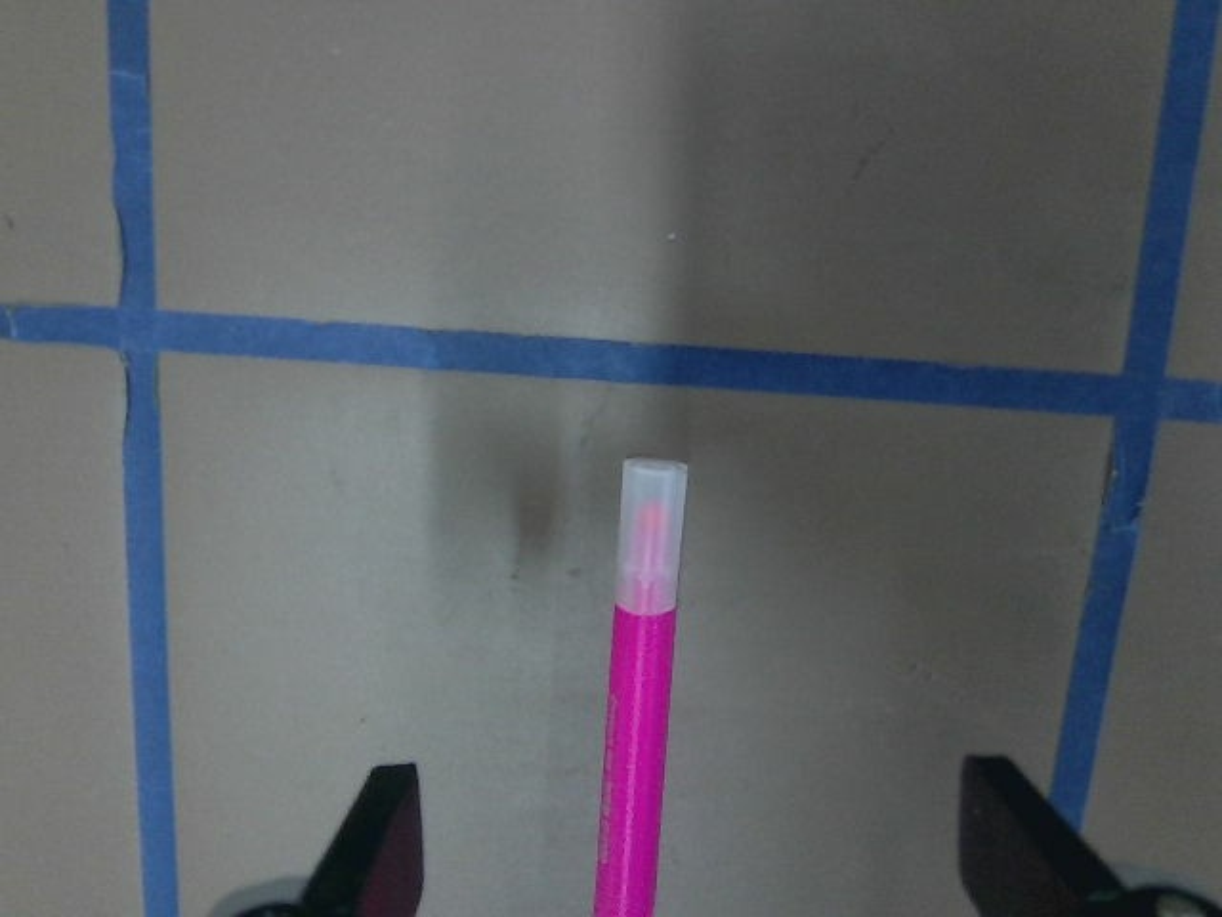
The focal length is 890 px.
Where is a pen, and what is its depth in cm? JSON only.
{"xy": [640, 726], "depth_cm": 21.9}
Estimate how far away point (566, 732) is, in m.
0.23
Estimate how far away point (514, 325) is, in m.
0.21
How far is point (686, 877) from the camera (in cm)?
23.9
